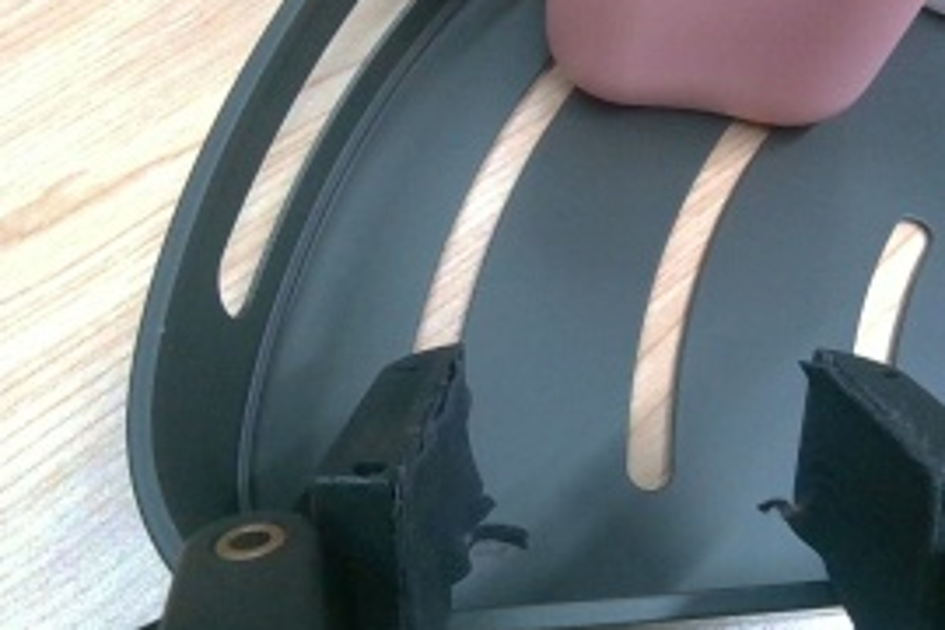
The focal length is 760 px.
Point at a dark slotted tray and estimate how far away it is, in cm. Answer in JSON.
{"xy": [250, 383], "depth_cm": 12.9}
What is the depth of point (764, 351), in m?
0.143
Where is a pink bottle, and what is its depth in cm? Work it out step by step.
Pixel: (754, 43)
Endpoints: (551, 45), (894, 45)
Size in the image = 894 − 551 = 343 px
Physical size ≈ 6.3 cm
Depth = focal length × physical size / size in the image = 760 × 6.3 / 343 = 14.0 cm
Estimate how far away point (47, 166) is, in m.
0.147
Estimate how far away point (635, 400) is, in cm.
13.8
